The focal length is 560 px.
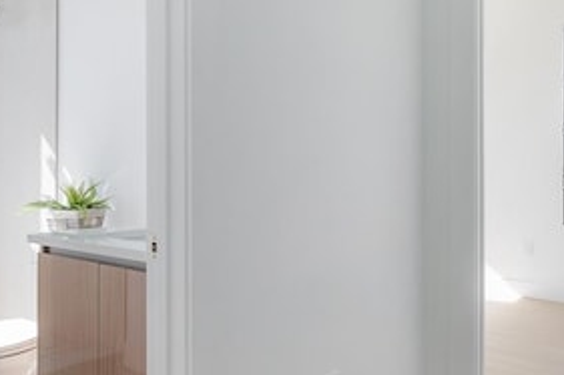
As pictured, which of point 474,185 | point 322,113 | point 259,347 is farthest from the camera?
point 474,185

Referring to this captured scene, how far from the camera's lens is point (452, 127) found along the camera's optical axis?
2229 mm

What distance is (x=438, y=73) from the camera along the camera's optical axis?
7.40 feet

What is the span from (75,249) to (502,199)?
459 centimetres

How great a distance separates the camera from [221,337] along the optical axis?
4.07 feet

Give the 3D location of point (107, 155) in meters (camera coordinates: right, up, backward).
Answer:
(-0.81, 0.15, -2.47)

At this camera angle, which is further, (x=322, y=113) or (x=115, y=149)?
(x=115, y=149)

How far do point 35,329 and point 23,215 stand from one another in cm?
110

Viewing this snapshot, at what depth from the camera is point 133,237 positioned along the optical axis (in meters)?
1.88

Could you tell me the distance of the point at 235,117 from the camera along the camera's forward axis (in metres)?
1.29

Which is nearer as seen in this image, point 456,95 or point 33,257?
point 456,95

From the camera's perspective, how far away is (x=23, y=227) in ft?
9.69

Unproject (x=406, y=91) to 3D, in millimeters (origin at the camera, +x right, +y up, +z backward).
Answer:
(447, 357, -2162)

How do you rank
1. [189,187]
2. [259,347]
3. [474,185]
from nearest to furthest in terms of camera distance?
1. [189,187]
2. [259,347]
3. [474,185]

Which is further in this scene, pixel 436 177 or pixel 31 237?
pixel 436 177

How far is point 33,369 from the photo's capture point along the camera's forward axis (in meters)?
2.02

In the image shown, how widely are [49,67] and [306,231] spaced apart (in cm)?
188

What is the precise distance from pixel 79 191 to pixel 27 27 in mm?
1084

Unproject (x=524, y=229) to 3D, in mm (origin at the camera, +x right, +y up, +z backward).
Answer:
(2113, -380, -5276)

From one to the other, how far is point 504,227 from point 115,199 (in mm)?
4048

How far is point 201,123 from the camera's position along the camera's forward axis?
1190 millimetres

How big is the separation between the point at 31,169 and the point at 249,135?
199 centimetres

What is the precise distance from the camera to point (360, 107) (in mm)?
1838
